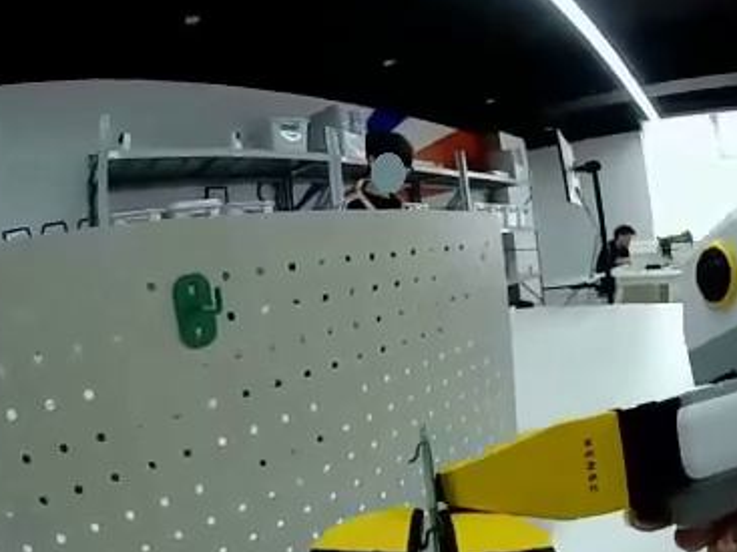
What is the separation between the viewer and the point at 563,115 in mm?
4675

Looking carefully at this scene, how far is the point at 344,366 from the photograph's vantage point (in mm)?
325

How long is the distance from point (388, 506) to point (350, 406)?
0.110m

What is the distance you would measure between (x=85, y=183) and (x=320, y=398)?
2.611 meters

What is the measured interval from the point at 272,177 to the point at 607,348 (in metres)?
2.624

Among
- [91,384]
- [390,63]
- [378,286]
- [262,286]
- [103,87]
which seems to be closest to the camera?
[91,384]

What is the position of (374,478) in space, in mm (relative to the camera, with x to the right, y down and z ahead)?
(2, 173, 336)

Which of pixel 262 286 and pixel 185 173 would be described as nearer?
pixel 262 286

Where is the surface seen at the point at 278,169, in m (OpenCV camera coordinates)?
(-0.643, -0.745, 2.881)

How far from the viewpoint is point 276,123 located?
8.462 feet

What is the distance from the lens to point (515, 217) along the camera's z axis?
4.422m

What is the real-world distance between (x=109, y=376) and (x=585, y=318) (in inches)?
68.46

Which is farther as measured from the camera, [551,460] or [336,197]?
[336,197]

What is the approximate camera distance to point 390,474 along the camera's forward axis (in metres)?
0.349

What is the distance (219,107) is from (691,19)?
157.67 inches

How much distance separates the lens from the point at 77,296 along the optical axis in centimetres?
19.8

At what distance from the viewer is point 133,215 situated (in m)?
1.899

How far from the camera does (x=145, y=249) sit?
0.228 m

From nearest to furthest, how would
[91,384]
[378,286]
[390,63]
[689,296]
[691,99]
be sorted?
[689,296] < [91,384] < [378,286] < [390,63] < [691,99]

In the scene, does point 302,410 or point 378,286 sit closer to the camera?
point 302,410

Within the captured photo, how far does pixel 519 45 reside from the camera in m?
3.246

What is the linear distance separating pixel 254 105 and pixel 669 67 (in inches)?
166.19

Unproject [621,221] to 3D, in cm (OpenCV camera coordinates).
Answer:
(317.6, -74.7, 468.7)
